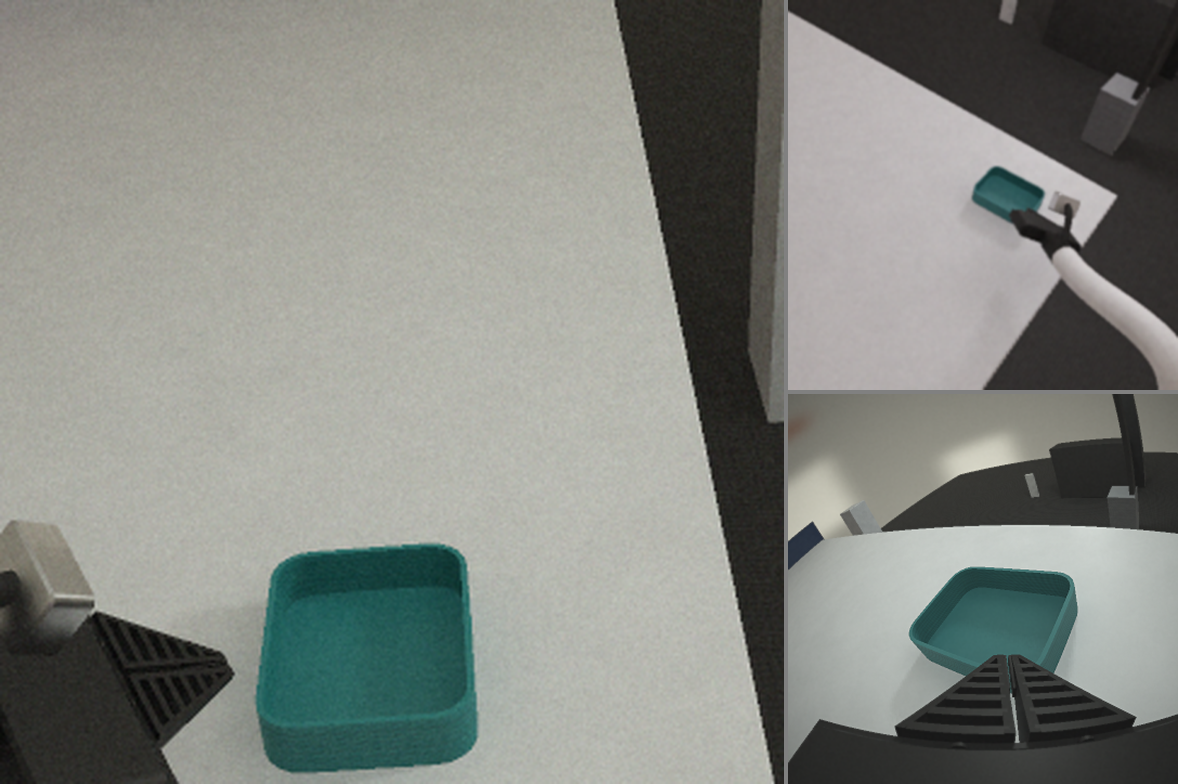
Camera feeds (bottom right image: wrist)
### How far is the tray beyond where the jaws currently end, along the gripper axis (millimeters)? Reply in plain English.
Something like 123mm.

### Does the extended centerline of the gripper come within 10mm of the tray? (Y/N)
N

